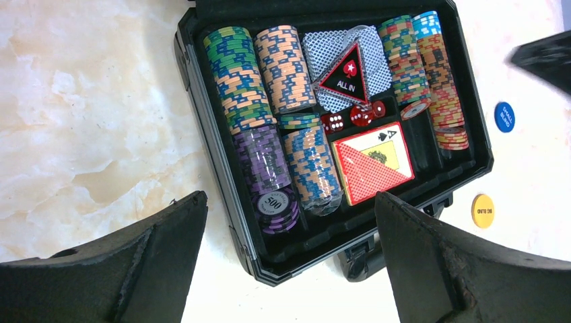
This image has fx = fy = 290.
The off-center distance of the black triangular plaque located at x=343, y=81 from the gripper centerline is 5.0 cm to the right.
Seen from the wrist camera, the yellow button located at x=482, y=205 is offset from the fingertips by 27.5 cm to the right.
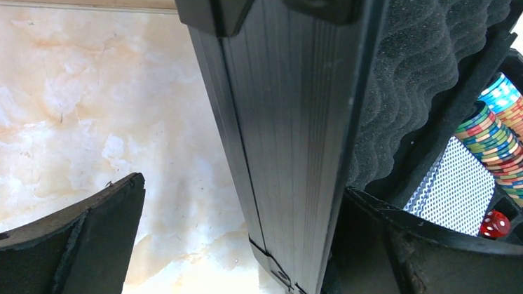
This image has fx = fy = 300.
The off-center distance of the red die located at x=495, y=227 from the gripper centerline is 23.1 cm to the right.
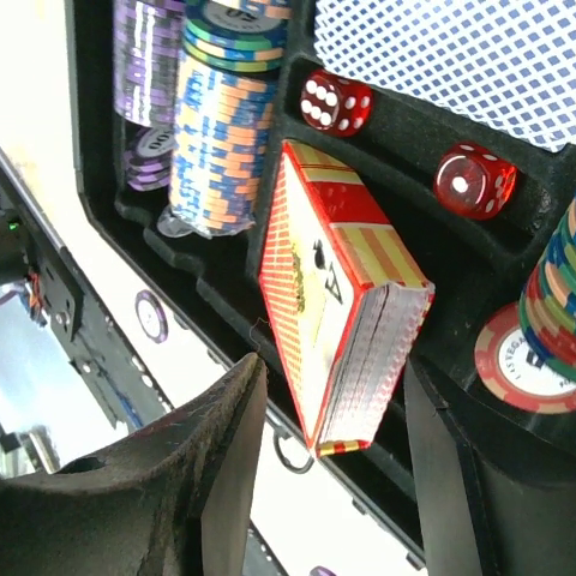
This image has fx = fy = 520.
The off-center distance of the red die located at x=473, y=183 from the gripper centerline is 3.8 cm to the right.
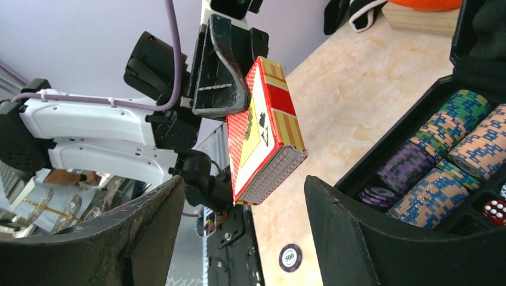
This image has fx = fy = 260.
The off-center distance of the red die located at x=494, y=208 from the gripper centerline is 21.9 cm to the right.
